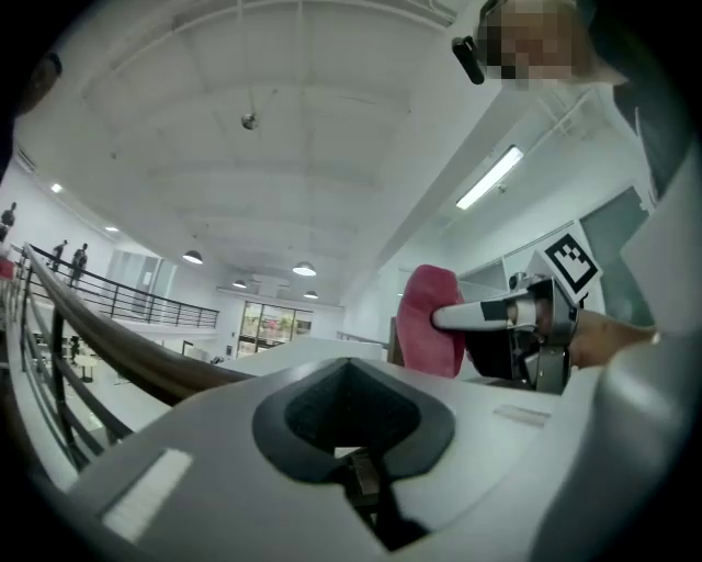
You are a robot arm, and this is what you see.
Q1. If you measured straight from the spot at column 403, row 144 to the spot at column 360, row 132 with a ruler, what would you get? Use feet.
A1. 2.2 feet

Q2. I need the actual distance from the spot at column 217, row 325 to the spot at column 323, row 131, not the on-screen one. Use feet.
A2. 24.7 feet

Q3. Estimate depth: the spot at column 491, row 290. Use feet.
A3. 7.1 feet

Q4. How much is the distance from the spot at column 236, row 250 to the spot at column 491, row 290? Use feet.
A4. 21.8 feet

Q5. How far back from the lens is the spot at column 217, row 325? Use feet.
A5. 18.9 feet

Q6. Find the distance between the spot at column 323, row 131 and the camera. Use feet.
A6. 5.9 feet

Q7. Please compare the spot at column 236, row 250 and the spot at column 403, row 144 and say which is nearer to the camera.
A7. the spot at column 403, row 144

